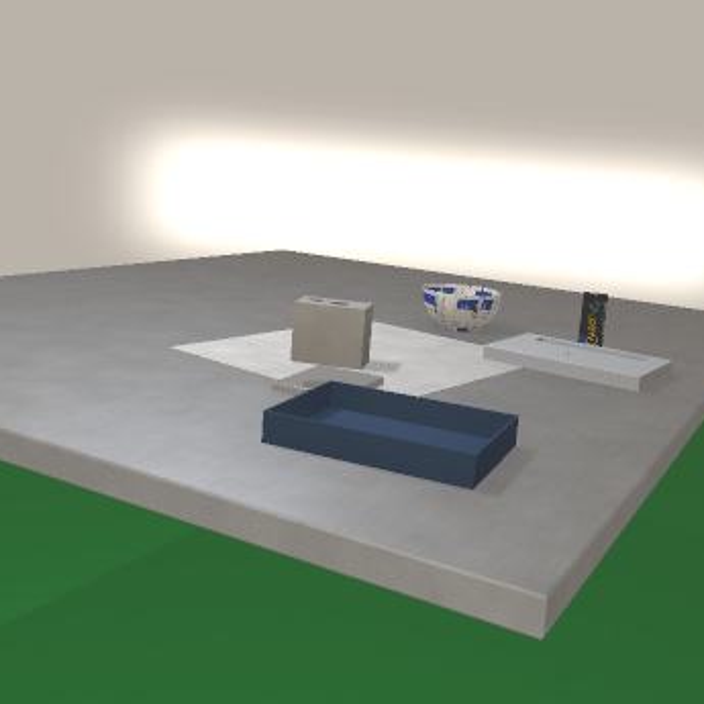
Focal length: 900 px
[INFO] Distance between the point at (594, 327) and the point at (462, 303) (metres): 0.194 m
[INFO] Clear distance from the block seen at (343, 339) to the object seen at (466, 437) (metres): 0.172 m
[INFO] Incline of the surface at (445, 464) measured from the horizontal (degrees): 90°
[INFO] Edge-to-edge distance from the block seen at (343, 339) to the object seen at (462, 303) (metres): 0.253 m
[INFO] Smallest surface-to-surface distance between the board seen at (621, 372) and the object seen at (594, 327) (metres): 0.024 m
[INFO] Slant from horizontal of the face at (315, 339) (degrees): 90°
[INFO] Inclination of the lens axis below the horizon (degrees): 13°
